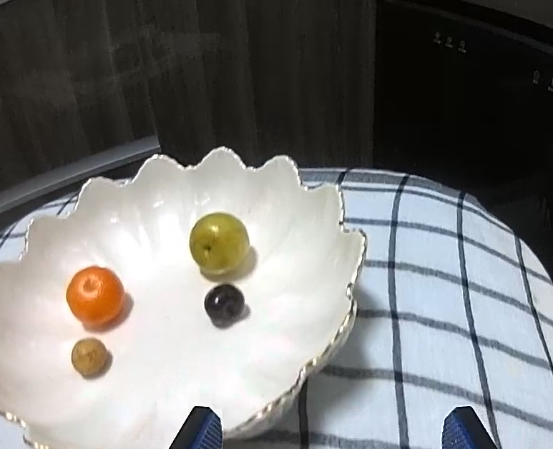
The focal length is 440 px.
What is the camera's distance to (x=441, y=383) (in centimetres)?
24.9

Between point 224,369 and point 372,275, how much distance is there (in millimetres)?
137

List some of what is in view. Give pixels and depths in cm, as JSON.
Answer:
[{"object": "orange mandarin", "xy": [95, 294], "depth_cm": 30.4}, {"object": "dark round fruit", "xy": [224, 304], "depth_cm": 29.7}, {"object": "built-in black appliance", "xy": [548, 111], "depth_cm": 42.5}, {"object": "green fruit", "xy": [219, 243], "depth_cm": 32.7}, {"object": "small brown fruit", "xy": [90, 357], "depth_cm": 27.2}, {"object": "white scalloped bowl", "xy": [154, 404], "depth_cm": 25.9}]

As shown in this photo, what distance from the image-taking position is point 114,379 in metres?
0.278

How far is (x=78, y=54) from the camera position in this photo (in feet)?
1.997

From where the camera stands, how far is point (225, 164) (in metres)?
0.386

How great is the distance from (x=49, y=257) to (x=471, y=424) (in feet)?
1.145

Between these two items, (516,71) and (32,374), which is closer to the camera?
(32,374)

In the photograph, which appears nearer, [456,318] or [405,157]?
[456,318]

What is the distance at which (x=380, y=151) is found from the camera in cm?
84.3

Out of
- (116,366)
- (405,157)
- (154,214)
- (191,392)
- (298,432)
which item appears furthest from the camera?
(405,157)

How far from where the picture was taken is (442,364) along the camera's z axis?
261 mm

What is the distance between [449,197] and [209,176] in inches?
9.02

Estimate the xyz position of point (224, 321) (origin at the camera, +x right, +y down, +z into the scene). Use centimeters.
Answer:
(-3.6, 6.6, 30.0)

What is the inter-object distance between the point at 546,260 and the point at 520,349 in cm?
30.2

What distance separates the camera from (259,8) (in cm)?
67.4

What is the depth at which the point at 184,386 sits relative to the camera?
10.59 inches

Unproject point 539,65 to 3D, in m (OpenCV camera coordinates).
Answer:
(0.287, -0.194, 0.415)
